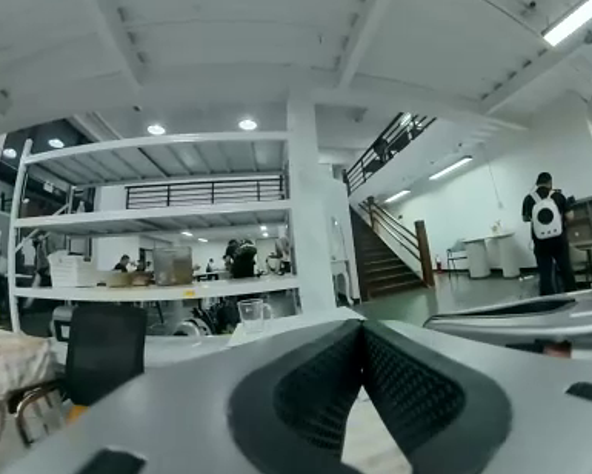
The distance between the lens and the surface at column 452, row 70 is 166.0 centimeters.
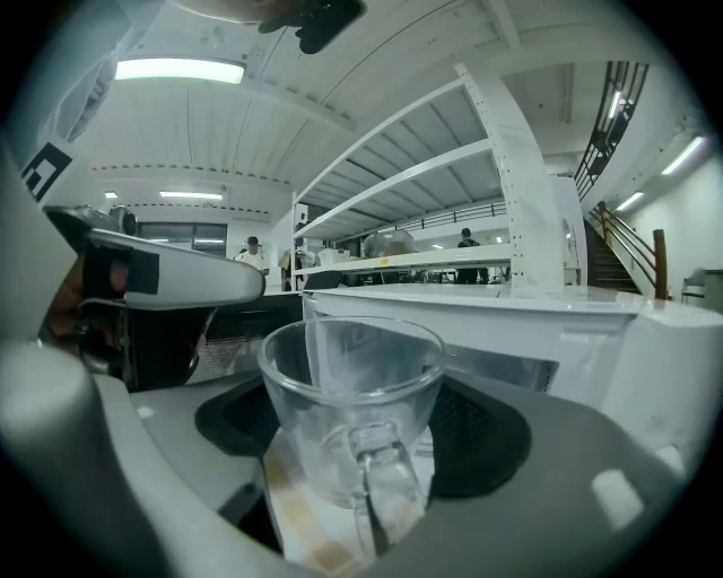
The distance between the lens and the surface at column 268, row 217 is 442.4 centimeters.
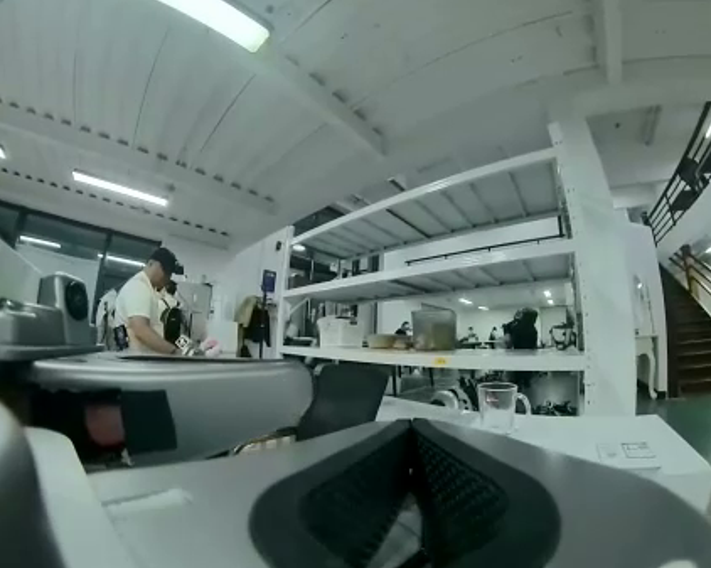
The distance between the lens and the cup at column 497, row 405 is 39.2 centimeters.
